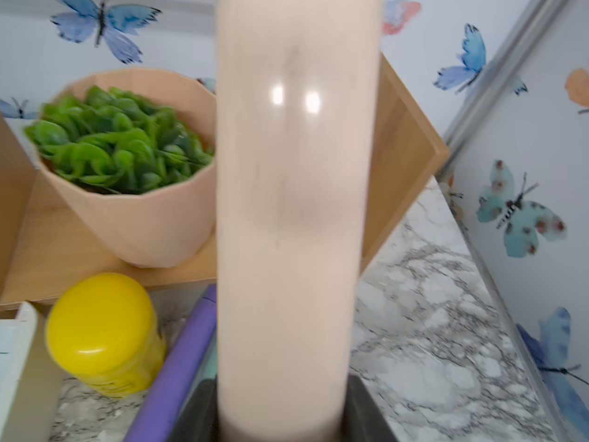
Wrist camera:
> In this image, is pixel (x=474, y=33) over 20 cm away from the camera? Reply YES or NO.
YES
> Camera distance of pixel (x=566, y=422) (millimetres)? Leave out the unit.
423
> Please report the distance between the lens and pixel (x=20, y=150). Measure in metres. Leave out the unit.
0.30
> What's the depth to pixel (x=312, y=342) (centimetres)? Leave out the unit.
7
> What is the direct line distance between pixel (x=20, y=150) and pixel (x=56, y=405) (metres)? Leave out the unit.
0.24
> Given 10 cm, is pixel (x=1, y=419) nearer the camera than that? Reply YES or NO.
NO
